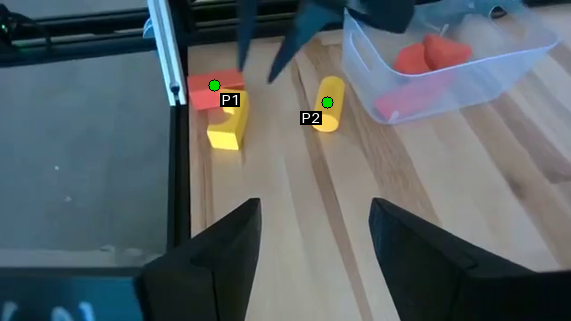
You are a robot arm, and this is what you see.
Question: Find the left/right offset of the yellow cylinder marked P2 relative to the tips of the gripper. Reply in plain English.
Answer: The side offset from the fingertips to the yellow cylinder marked P2 works out to 32 mm to the right.

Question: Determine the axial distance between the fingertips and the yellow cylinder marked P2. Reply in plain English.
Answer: Moving straight along its axis, the tool tip reaches the level of the yellow cylinder marked P2 after 224 mm.

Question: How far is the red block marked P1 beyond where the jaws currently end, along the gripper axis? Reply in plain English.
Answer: Counting only the direction the gripper points, the red block marked P1 is ahead of the jaw tips by 234 mm.

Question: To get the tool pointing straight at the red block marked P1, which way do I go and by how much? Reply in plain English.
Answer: The horizontal and vertical correction to target the red block marked P1 is 93 mm to the left and 23 mm up.

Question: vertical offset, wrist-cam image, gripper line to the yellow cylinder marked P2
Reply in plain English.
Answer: The up/down move of the end effector in its own frame that lines it up with the yellow cylinder marked P2 is 5 mm up.

